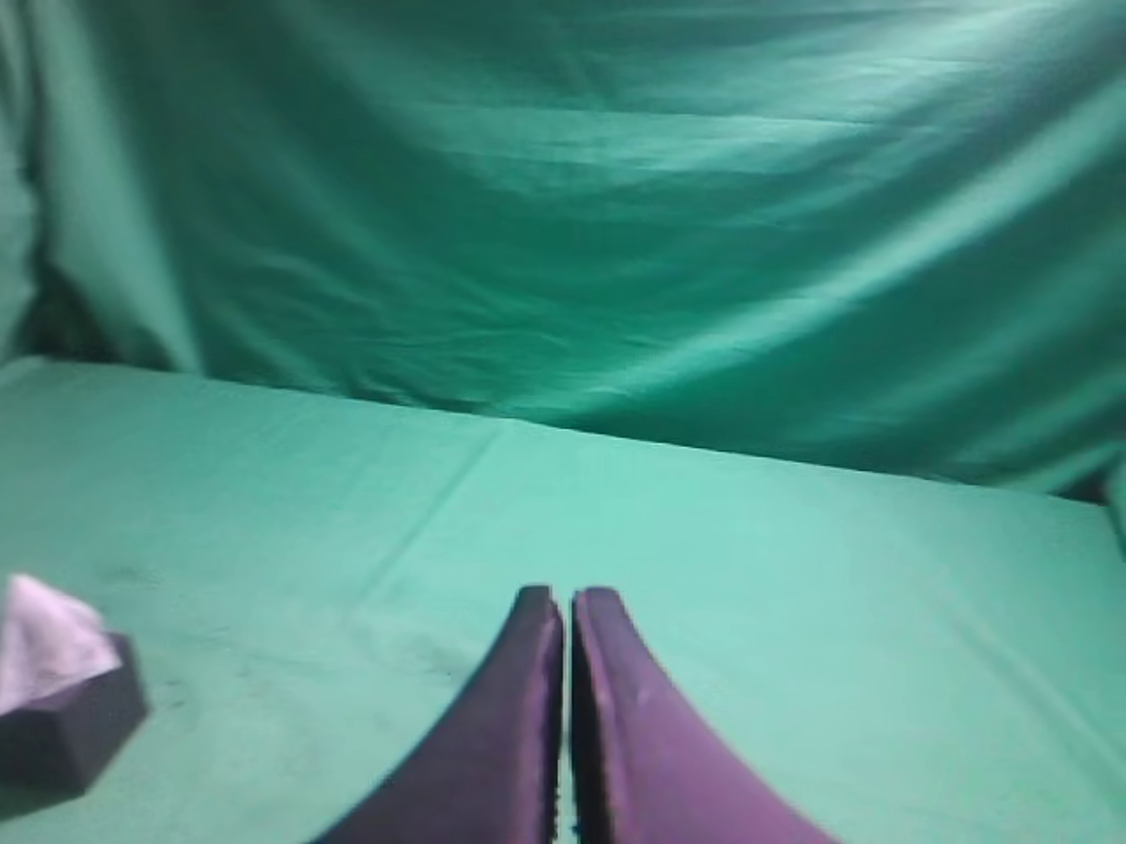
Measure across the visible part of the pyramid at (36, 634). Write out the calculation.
Real size ≈ 6.6 cm
Edges: (11, 575), (61, 690)
Apparent size = √((61 - 11)² + (690 - 575)²) = 125 px
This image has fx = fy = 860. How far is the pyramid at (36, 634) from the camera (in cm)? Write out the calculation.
Depth = focal length × real size / apparent size = 860 × 6.6 / 125 = 45.4 cm
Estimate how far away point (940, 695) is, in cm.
50.9
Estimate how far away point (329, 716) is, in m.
0.516
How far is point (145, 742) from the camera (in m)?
0.500
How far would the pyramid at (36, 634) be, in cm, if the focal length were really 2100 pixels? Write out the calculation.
Depth = focal length × real size / apparent size = 2100 × 6.6 / 125 = 110.9 cm
